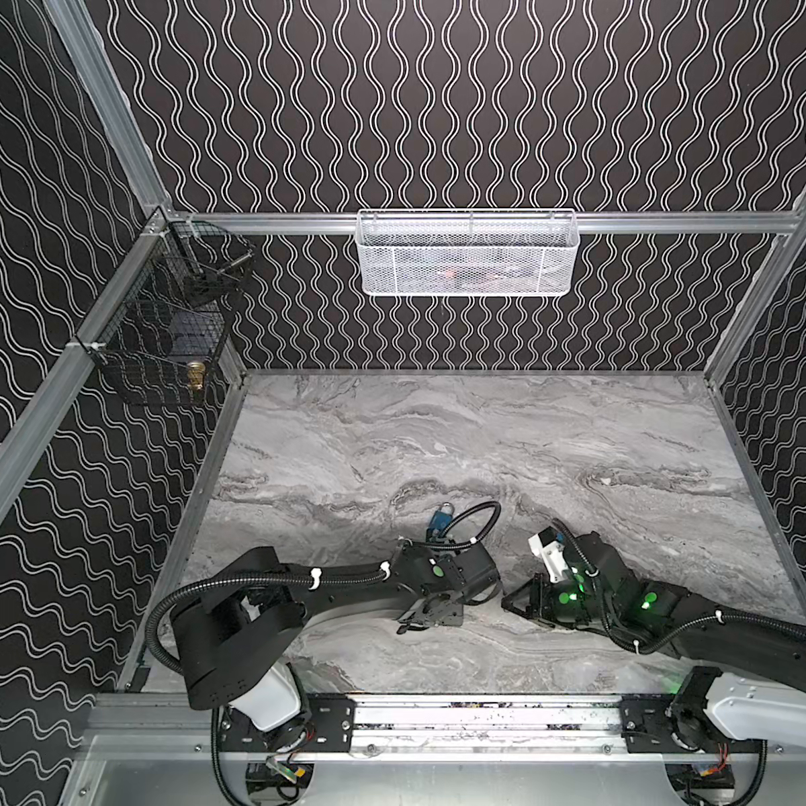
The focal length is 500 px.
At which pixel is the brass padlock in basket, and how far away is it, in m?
(196, 369), 0.828 m
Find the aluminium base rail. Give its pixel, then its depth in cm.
(341, 727), 75.2 cm
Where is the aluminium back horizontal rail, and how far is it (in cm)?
(780, 220), 93.6 cm
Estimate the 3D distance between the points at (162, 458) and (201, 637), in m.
0.617
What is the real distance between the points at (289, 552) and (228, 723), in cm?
28.7
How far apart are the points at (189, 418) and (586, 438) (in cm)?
85.4
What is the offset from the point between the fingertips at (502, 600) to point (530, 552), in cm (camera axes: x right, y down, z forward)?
4.3, -8.0, -1.3
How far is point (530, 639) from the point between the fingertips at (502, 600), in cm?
9.7
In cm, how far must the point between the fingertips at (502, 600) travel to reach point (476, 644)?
9.7
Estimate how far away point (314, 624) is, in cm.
48.2
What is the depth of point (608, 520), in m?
0.978
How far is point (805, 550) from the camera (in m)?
0.938
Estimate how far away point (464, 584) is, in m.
0.664
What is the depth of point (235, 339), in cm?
118.8
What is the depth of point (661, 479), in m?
1.038
